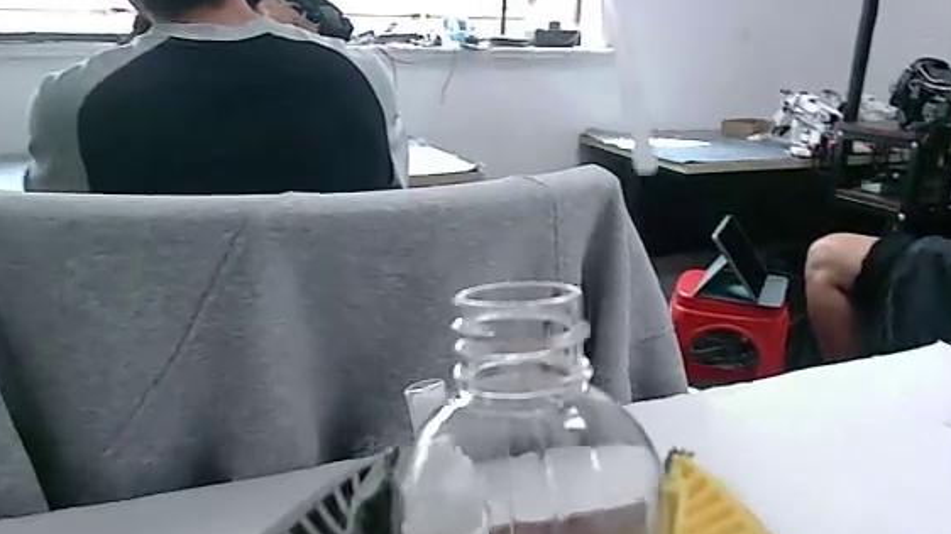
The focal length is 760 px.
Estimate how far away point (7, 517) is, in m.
0.476
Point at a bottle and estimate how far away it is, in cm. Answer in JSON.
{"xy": [528, 512], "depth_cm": 10.9}
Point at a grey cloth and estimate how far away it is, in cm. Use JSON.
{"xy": [146, 345], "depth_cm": 46.6}
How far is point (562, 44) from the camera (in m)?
2.346
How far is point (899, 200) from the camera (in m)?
1.673
